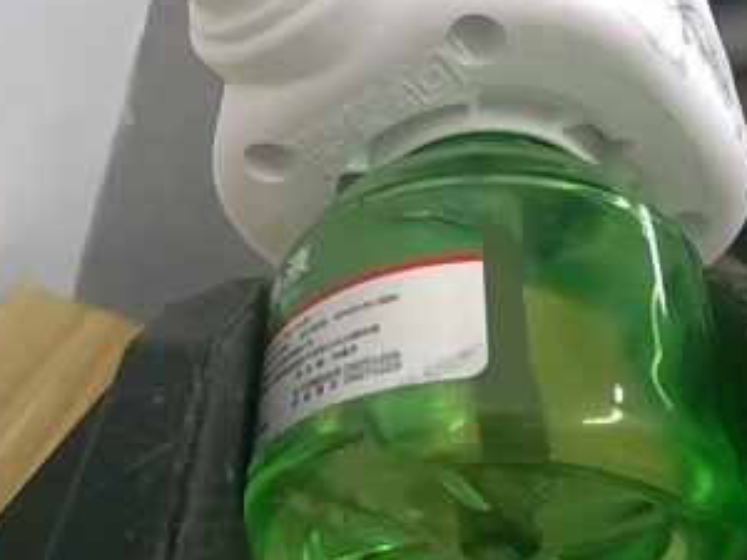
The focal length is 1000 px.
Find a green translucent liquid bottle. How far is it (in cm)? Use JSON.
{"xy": [494, 441], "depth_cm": 6.8}
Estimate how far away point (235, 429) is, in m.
0.076
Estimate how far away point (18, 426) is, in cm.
46.6
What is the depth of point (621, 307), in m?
0.076
